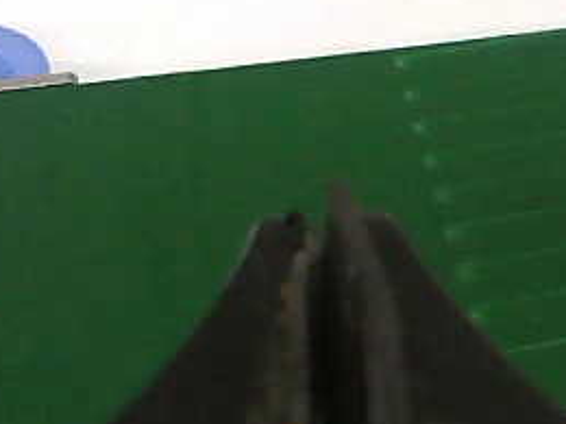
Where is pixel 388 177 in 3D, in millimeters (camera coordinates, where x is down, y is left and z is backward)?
(-11, -35, -352)

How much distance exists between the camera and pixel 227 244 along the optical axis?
339mm

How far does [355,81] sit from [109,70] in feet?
0.478

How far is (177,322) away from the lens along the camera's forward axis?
0.323 metres

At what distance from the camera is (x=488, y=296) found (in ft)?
1.069

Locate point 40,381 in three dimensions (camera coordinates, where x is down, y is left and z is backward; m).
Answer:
(0.046, 0.068, -0.314)

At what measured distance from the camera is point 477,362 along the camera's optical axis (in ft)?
0.272

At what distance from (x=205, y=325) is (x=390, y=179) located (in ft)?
0.867

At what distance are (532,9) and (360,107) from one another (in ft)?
0.523

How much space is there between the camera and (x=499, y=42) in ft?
1.265

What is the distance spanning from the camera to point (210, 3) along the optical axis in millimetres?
502

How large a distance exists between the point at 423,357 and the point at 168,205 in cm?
27.0

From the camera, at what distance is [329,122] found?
14.42 inches

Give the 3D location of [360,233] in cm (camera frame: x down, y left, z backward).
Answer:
(0.2, -0.8, -10.7)

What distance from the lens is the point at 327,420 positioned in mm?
111

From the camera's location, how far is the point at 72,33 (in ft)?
1.619

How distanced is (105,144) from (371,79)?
0.096 m

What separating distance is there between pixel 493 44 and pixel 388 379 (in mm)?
320
